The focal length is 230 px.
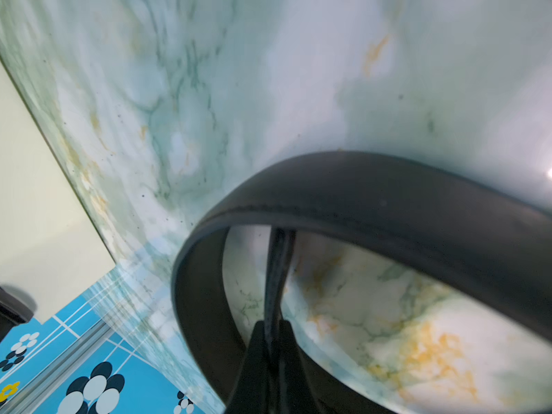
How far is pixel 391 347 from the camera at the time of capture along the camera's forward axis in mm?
100

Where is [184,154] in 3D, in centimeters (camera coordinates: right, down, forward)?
(-4.2, -2.2, 10.3)

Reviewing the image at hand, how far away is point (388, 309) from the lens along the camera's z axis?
0.296 ft

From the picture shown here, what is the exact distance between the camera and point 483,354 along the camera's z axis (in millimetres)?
79

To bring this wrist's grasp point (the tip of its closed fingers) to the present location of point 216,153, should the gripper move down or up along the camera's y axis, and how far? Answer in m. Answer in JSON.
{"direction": "up", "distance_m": 0.069}

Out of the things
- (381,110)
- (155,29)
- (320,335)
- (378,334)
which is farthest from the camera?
(320,335)

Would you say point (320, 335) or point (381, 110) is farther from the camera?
point (320, 335)

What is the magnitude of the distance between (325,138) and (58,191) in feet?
0.743

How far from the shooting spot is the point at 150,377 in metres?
0.621

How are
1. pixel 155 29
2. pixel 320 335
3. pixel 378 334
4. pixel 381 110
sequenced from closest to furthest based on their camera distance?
pixel 381 110, pixel 155 29, pixel 378 334, pixel 320 335

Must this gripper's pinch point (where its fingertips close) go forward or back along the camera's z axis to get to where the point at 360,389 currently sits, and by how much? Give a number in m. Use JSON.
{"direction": "forward", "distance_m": 0.032}

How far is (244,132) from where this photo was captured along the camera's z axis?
81mm

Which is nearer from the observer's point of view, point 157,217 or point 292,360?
point 292,360

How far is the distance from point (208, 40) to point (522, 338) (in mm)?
125

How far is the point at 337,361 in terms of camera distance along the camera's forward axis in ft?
0.410

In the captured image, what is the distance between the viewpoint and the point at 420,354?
93mm

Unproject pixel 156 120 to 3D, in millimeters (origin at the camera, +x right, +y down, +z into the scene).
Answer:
(-54, -36, 102)

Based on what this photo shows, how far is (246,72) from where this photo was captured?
70 millimetres

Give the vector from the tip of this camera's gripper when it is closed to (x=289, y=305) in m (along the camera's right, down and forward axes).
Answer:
(0.010, -0.001, 0.026)

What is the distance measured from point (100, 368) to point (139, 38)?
826 mm

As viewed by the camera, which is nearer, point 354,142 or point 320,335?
point 354,142

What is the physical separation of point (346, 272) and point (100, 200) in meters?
0.197

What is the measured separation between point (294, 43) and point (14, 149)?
0.210m

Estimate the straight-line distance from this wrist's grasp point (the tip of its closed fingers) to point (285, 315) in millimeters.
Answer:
34

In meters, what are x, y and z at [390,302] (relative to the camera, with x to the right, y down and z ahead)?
(0.042, 0.033, 0.088)

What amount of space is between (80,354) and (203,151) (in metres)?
0.833

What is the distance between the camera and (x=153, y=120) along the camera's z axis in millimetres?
102
